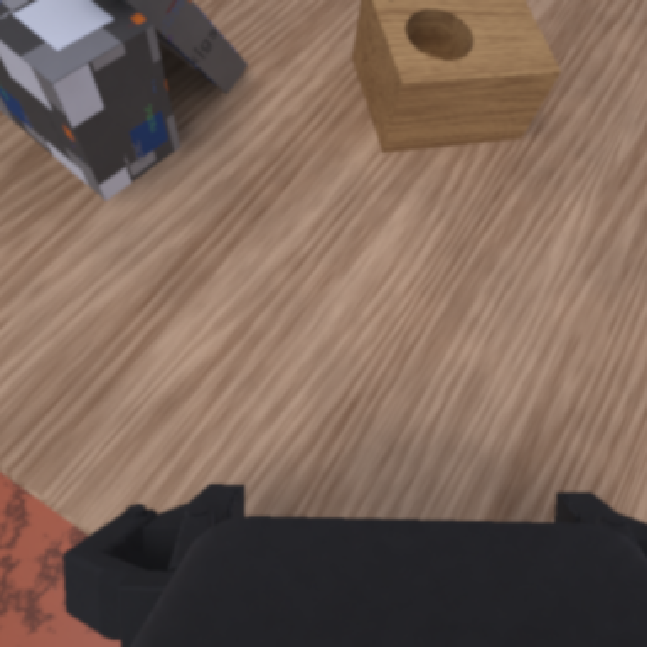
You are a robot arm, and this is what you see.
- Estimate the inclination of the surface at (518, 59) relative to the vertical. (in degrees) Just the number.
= 90
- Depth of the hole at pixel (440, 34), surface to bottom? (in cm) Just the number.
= 2.5
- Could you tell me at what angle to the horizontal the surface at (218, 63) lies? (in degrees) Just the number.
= 90
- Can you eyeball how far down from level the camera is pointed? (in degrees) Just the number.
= 67
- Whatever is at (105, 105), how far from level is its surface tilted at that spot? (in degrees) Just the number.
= 90
